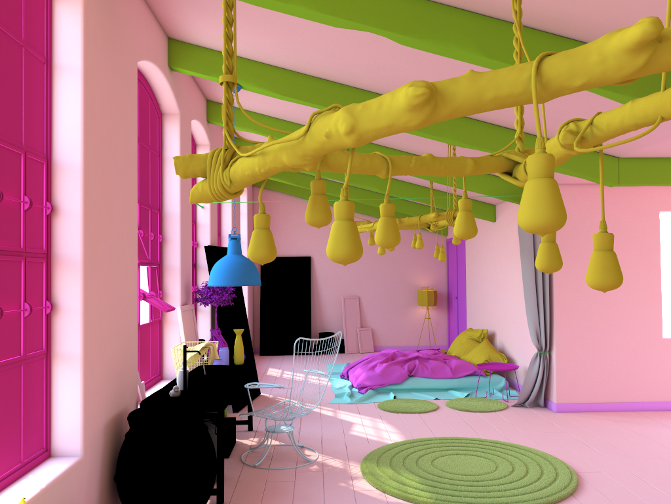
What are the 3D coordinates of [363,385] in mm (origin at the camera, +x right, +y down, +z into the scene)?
(419, 1906, 8746)

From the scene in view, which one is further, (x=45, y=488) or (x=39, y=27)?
(x=39, y=27)

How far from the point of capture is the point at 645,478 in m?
5.04

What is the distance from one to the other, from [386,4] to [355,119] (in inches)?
103

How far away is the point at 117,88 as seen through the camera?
421 centimetres

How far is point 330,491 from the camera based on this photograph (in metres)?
4.81

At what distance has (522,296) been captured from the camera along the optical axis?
28.2ft

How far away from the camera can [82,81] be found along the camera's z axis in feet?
11.8

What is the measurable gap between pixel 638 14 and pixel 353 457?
438 centimetres

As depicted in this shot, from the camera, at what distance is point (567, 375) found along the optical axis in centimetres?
745

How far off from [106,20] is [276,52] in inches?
68.0

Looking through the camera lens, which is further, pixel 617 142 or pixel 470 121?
pixel 470 121

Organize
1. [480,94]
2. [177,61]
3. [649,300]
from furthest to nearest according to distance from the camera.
[649,300] > [177,61] > [480,94]

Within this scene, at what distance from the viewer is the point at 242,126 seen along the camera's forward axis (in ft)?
25.3

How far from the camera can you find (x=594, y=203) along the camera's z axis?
752 cm

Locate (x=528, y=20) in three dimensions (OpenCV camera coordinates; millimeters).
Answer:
(1220, -1503, 3673)

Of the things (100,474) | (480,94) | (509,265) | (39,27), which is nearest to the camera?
(480,94)

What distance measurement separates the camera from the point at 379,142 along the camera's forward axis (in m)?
7.66

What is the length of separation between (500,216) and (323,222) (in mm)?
8007

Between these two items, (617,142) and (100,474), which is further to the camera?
(100,474)

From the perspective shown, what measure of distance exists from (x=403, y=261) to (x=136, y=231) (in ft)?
30.8

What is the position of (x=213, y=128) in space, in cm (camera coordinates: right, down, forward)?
(-173, -184, 821)

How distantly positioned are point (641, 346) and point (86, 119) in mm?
7014
